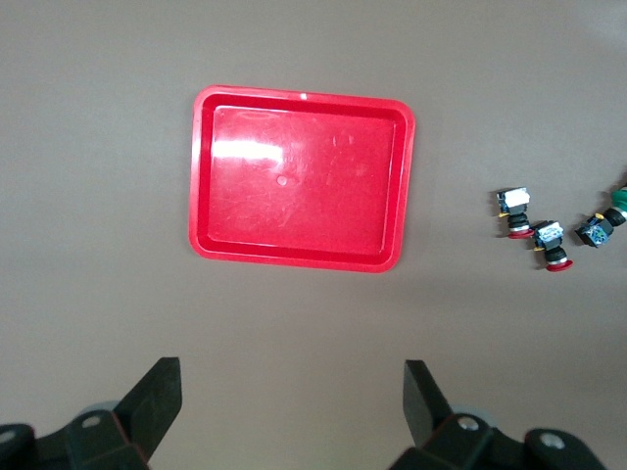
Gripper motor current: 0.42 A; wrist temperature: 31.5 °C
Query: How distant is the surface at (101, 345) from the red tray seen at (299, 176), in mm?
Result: 444mm
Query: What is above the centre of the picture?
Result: A shallow rectangular tray.
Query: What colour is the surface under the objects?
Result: The surface is grey.
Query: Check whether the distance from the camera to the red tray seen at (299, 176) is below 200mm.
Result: no
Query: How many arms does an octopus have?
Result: An octopus has eight arms.
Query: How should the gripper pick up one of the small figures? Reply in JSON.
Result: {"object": "small figure", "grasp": "close the fingers gently around its body", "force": "light", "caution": "avoid bumping the neighbouring figures"}
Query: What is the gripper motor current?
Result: The gripper motor current is 0.42 A.
